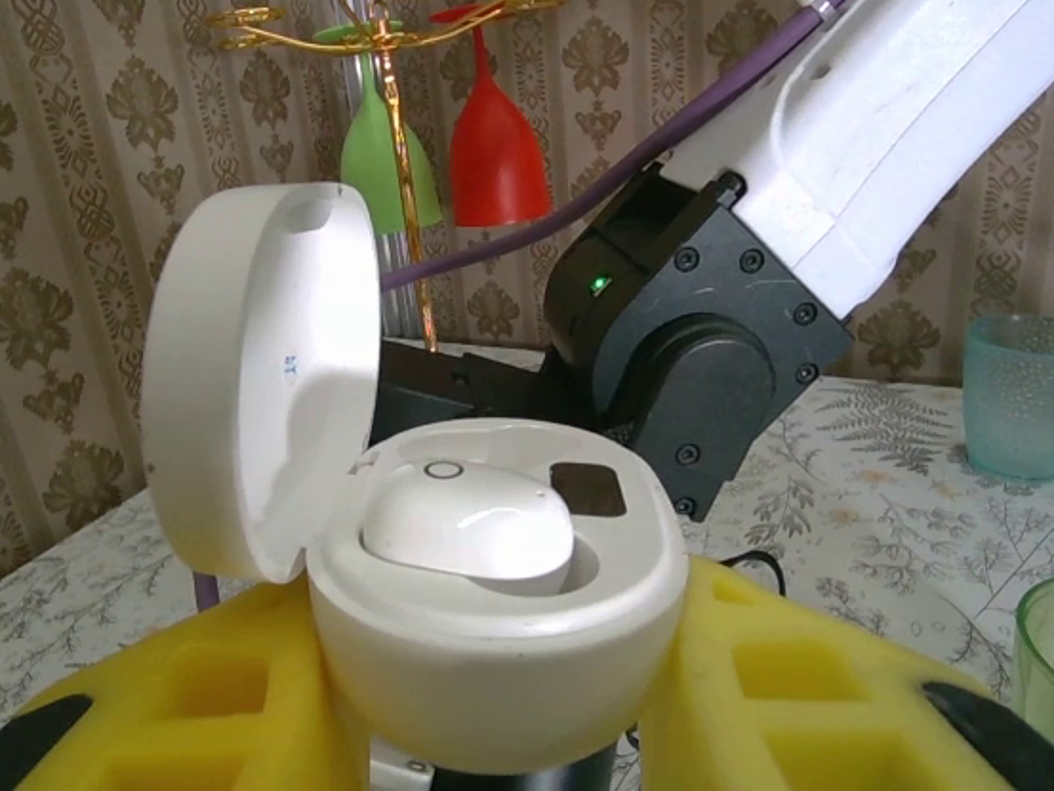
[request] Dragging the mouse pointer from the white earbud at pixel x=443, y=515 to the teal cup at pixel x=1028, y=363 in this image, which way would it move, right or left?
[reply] Right
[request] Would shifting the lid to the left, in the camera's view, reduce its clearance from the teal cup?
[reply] No
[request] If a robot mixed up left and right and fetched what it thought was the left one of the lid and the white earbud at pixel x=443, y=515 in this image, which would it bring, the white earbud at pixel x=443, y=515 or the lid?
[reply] The white earbud
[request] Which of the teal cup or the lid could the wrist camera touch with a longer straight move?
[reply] The teal cup
